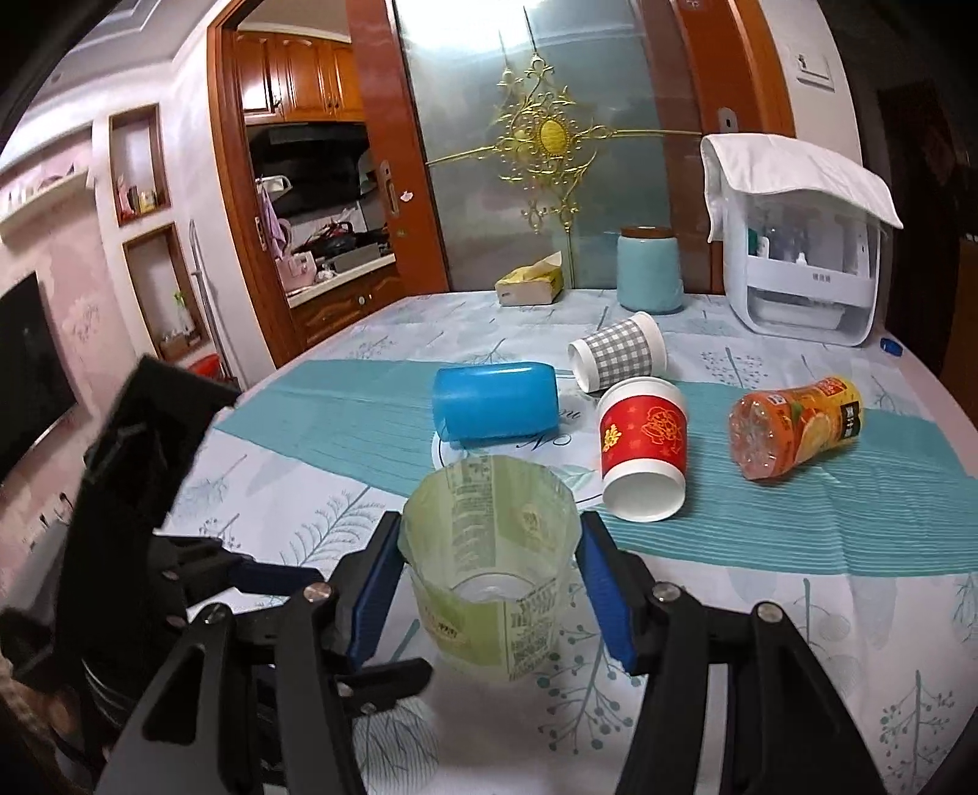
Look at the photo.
| foreground pick, the red paper cup @ <643, 412> vs the blue cup @ <483, 401> | The red paper cup. |
| the blue cup @ <483, 401> maximum length | 0.100 metres. |
| the blue cup @ <483, 401> est. width | 0.062 metres. |
| the orange bottle distance from lens | 0.193 metres. |
